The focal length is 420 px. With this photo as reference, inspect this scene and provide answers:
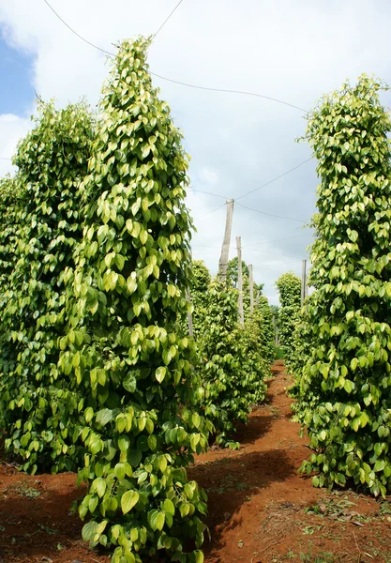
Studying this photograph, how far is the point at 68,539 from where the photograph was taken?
3496 millimetres

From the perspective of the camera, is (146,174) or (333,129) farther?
(333,129)

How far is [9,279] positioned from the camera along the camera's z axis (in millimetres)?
5727

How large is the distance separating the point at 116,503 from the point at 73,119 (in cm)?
476

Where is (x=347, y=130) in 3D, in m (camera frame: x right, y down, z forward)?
(1.67, -1.65, 4.60)

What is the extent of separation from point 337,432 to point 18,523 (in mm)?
3147

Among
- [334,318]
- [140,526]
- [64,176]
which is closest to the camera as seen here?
[140,526]

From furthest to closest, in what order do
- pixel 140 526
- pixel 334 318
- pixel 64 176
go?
pixel 64 176 → pixel 334 318 → pixel 140 526

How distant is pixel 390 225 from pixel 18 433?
5.10 meters

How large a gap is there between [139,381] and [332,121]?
3.59m

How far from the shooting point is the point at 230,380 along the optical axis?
7.07 metres

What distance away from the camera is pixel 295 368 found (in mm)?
10883

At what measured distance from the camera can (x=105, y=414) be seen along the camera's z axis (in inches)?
120

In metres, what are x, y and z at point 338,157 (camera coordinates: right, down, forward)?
(1.59, -1.38, 4.64)

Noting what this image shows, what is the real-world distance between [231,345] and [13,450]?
3.69 meters

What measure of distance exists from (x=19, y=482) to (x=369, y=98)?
19.6ft

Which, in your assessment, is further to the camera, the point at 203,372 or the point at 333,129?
the point at 203,372

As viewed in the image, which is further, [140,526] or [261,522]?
[261,522]

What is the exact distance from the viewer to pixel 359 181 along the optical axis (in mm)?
4527

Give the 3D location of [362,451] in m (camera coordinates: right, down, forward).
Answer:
(1.76, 1.79, 4.42)

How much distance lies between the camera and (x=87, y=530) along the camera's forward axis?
3.01 m

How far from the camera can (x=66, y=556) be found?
10.4 feet

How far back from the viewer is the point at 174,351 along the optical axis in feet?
10.3
